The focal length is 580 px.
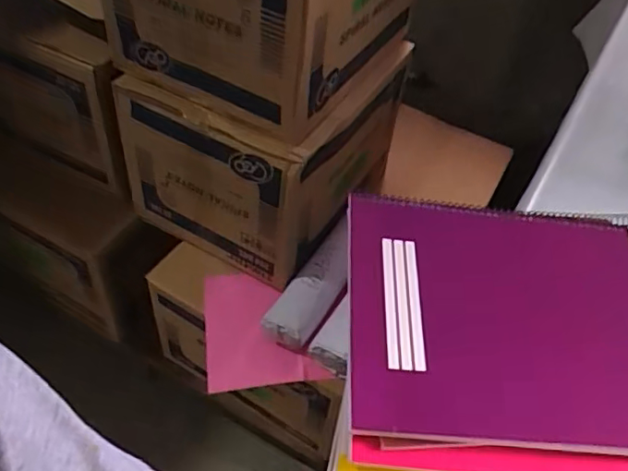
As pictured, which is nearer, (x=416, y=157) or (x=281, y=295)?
(x=281, y=295)

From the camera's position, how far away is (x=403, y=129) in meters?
1.234

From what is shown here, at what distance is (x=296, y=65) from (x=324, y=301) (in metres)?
0.367

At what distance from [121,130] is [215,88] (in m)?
0.189

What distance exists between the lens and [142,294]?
3.352 feet

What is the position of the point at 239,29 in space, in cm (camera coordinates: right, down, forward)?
(-8.7, -24.1, 68.0)

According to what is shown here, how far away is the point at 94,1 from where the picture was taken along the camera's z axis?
75.7 cm

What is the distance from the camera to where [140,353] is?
1146 mm

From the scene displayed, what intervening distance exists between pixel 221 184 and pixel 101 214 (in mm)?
284

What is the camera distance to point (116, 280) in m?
1.021

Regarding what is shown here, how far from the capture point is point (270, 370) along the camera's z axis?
2.882 ft

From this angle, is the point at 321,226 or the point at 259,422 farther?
the point at 259,422

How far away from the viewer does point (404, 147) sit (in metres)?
1.267

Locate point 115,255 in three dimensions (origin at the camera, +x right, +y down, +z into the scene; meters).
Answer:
(-0.341, 0.034, 1.002)

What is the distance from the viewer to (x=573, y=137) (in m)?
0.720

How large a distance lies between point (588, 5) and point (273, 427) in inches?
44.47

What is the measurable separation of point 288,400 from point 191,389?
0.268 meters

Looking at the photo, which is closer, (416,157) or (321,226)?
(321,226)

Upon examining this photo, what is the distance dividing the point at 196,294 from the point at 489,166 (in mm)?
716

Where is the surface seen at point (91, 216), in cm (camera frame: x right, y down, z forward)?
(-38.5, -3.3, 100.9)

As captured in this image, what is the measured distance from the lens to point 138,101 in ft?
2.684

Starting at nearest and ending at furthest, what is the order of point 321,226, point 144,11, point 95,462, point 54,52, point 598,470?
1. point 95,462
2. point 598,470
3. point 144,11
4. point 54,52
5. point 321,226

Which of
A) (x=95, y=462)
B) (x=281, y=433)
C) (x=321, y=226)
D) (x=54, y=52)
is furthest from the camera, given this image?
(x=281, y=433)
